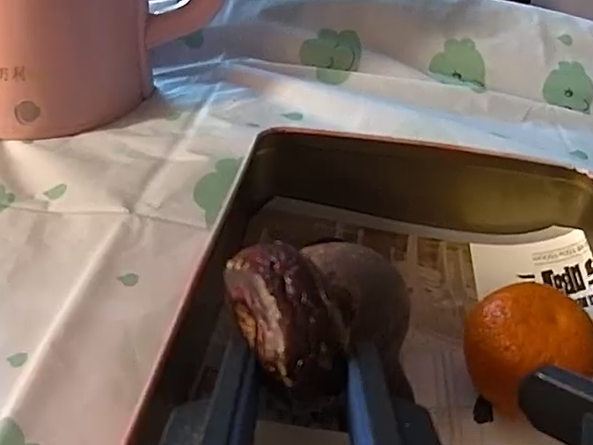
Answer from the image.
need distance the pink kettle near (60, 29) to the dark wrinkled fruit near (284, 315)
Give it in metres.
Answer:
0.255 m
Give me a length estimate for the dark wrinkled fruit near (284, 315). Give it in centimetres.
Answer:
3.7 cm
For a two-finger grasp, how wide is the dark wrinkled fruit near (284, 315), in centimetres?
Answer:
2.0 cm
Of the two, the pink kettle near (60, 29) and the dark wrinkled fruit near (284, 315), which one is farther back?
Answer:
the pink kettle
